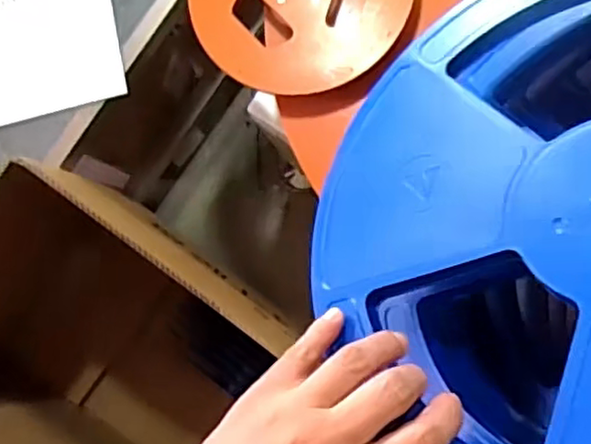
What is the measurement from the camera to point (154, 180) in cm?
127.3

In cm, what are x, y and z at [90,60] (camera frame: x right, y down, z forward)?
(-27.3, -21.4, 92.1)

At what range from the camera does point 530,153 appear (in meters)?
0.355

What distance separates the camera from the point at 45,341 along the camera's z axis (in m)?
1.109

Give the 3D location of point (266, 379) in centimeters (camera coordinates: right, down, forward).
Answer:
(-1.4, 7.8, 32.8)

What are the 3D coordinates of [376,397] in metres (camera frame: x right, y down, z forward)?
(0.037, 0.081, 0.303)

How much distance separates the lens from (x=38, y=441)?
1.129 meters

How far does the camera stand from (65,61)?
0.926 meters

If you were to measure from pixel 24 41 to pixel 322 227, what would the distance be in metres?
0.709

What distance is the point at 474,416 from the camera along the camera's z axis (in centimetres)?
37.5

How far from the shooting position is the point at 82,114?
921 millimetres

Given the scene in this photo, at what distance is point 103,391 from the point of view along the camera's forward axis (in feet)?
4.030

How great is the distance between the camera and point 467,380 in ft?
1.336
